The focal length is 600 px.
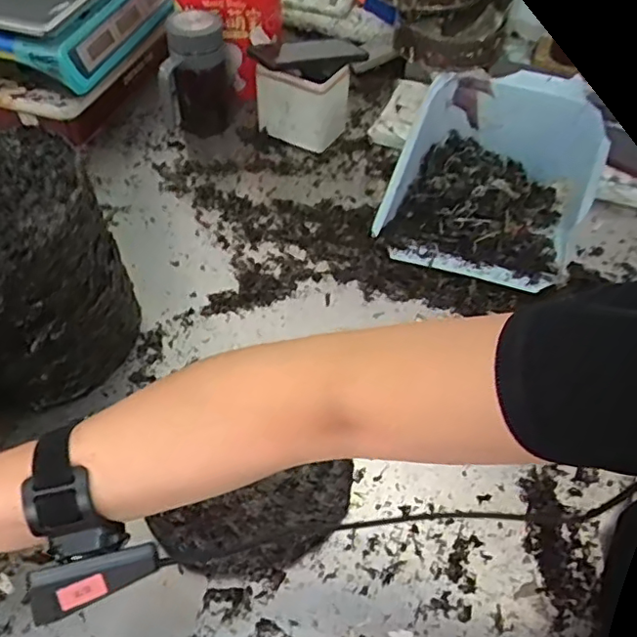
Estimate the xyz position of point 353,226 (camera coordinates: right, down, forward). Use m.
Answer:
(0.045, -0.120, 0.777)

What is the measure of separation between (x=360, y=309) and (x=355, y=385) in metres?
0.411

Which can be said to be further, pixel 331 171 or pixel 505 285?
pixel 331 171

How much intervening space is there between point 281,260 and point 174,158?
9.96 inches

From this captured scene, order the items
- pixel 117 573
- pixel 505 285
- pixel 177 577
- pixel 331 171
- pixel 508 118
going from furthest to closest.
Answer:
pixel 331 171 > pixel 508 118 > pixel 505 285 > pixel 177 577 > pixel 117 573

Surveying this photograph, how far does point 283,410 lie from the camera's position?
0.307 m

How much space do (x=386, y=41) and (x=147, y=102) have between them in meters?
0.379

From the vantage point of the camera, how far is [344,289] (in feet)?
2.367

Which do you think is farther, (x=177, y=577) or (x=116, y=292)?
(x=116, y=292)

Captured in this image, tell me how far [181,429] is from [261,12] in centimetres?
74.6

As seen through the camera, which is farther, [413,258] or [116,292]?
[413,258]

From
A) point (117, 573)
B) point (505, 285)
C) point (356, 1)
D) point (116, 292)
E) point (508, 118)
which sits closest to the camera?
point (117, 573)

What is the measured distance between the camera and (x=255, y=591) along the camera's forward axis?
0.508 metres

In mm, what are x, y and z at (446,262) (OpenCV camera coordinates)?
(156, -68, 727)

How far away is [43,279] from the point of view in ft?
1.622

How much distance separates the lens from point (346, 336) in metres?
0.317

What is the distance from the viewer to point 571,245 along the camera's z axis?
75.1cm

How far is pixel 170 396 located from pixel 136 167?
0.616 metres

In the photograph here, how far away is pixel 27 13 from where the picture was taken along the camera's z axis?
1053 mm

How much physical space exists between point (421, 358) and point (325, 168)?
2.019 ft

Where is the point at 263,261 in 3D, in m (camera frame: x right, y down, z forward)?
(-0.069, -0.071, 0.749)

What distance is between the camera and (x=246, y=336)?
2.208 ft

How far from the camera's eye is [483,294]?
704 millimetres
